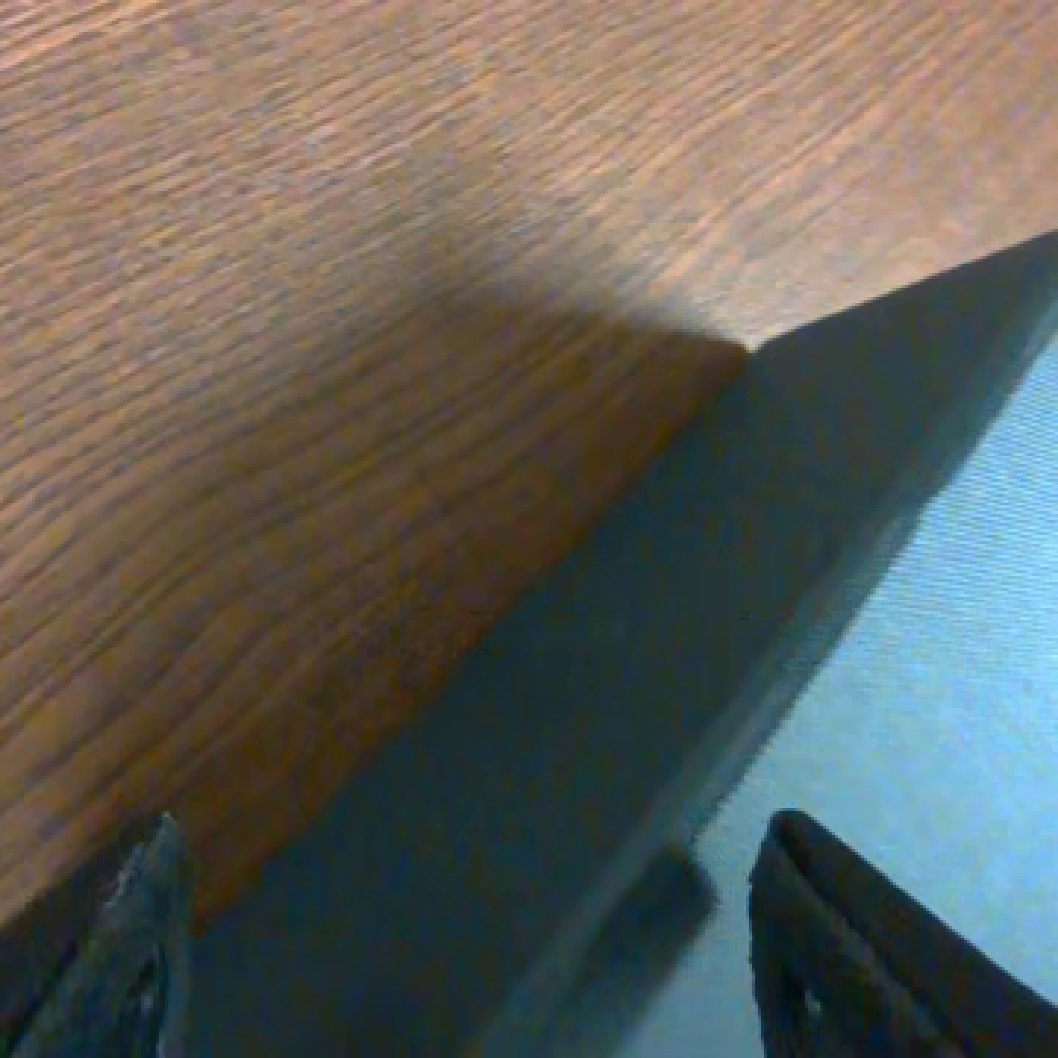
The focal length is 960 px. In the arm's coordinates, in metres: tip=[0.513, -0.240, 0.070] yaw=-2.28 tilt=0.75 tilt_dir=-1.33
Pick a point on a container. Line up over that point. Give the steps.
Container: pixel (1027, 677)
Spot straight below the gripper: (273, 780)
Offset right in the picture: about 0.084 m
Offset up in the picture: about 0.019 m
Picture right, in the arm's axes = (cos(yaw), sin(yaw)) = (cos(-2.28), sin(-2.28)) = (-0.651, -0.759)
Picture up, in the arm's axes = (-sin(yaw), cos(yaw)) = (0.759, -0.651)
Move = offset right * picture right + offset up * picture up = 0.084 * (-0.651, -0.759) + 0.019 * (0.759, -0.651) = (-0.040, -0.076) m
Target = tip + move = (0.513, -0.240) + (-0.040, -0.076) = (0.473, -0.316) m
Distance to move = sqrt((-0.040)^2 + (-0.076)^2) = 0.086 m
Lined up before moving (within 0.02 m)? 0.086 >= 0.02, so no
